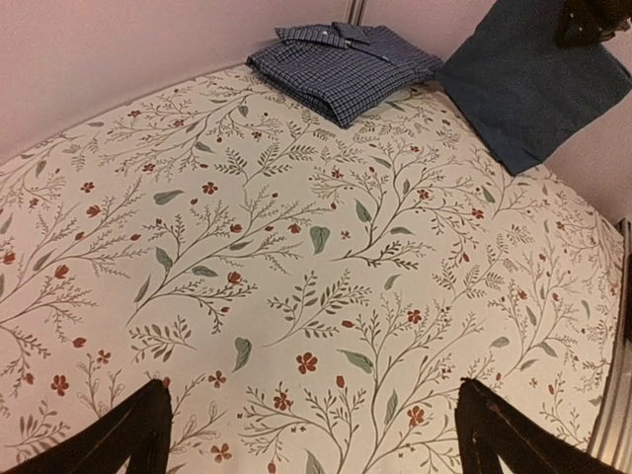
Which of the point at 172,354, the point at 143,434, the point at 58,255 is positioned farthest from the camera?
the point at 58,255

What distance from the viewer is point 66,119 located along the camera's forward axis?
0.38 metres

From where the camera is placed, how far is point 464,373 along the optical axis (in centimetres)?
25.2

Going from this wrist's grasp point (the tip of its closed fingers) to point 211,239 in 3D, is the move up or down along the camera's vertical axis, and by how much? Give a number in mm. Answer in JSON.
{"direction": "up", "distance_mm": 45}

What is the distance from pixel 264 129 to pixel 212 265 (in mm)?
208

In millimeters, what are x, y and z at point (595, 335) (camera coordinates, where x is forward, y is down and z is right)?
(293, 124, 341)

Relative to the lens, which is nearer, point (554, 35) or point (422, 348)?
point (422, 348)

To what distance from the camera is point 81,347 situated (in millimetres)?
213

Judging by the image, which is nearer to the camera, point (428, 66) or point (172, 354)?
point (172, 354)

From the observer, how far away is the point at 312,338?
0.26 meters

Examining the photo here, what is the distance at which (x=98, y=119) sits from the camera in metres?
0.39

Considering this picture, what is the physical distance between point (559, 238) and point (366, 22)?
0.62m

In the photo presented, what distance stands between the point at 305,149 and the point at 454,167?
0.684 ft

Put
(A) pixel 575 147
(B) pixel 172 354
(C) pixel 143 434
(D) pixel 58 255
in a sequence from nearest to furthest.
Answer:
1. (C) pixel 143 434
2. (B) pixel 172 354
3. (D) pixel 58 255
4. (A) pixel 575 147

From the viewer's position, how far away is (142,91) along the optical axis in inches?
17.56

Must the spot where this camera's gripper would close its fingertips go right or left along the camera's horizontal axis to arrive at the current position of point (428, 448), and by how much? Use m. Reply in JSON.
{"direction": "right", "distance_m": 0.087}

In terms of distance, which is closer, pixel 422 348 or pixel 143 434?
pixel 143 434

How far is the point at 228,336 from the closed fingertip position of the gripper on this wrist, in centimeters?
16.8

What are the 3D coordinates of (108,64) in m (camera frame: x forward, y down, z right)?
(0.373, -0.236, -0.288)

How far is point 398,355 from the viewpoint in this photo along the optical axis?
0.844 ft

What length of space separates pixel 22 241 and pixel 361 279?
34.4 cm

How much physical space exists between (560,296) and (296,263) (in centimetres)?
31.4

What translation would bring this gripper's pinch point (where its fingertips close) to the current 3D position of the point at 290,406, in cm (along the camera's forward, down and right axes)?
(12.7, 7.3, -1.6)

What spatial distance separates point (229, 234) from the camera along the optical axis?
0.30m

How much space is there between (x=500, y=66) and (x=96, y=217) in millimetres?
583

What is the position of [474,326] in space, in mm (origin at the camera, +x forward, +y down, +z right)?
(283, 88, 152)

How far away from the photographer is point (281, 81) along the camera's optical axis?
0.47 metres
